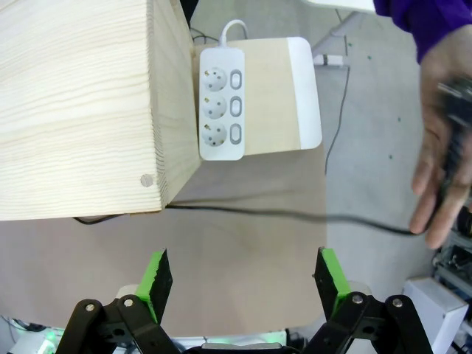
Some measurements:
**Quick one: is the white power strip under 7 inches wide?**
Yes.

